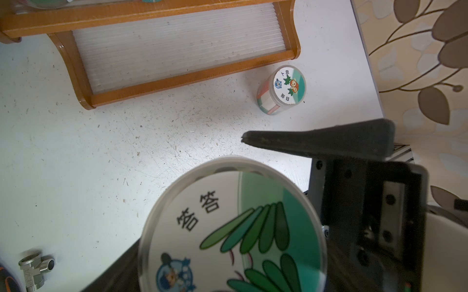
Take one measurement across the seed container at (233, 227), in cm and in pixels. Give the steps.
True size ≈ 7.6 cm
Edges: (145, 224), (320, 224)
Size in the image = 320 - 145 = 175 px
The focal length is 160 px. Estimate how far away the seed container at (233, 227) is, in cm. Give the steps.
Depth = focal length · true size / size in the image = 160 · 7.6 / 175 = 6.9 cm
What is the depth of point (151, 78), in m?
0.358
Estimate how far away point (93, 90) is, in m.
0.331
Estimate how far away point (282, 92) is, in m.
0.339
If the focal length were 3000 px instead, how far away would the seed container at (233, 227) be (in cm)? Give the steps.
Depth = focal length · true size / size in the image = 3000 · 7.6 / 175 = 130.3 cm
